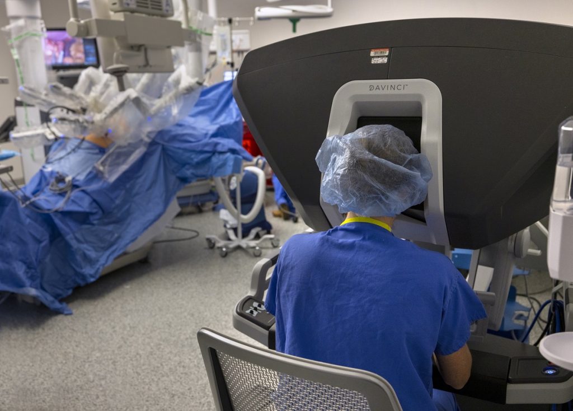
Prompt: distance from the blue surgical cap @ (373,171) to the spot at (349,32)? Report lengths in m. No need to be exact. Tell me briefly.
Response: About 0.3 meters apart.

Prompt: distance from the yellow lanyard @ (367,221) to the spot at (291,315)? Report lengths in m. No need to be exact. Tell me briefly.
Response: About 0.3 meters apart.

Prompt: distance from the spot at (564,211) to the spot at (358,261)? Report lengths in m. No need to be exact. Tell me briefly.
Response: About 0.5 meters apart.

Prompt: What depth does the camera see the yellow lanyard @ (367,221) at? Report lengths in m. No need to be exact. Answer in a sentence.
Response: It's roughly 1.9 meters from the lens.

Prompt: Quick one: depth of the blue surgical cap @ (373,171)? Report lengths in m. No need to be exact. Tell me briefly.
Response: Around 1.8 meters.

Prompt: Need to know how much deeper the spot at (349,32) is than the spot at (564,211). Report lengths in m. No need to be exact. Answer in a sentence.
Response: It's 0.4 meters deeper.

Prompt: distance from camera to the spot at (358,261)? Report lengths in m. No need to be exact. Tell me briefly.
Response: Somewhere near 1.8 meters.

Prompt: Depth estimate for the spot at (291,315), please. Report lengths in m. No need to be exact. Answer in a sentence.
Response: It's about 1.8 meters away.

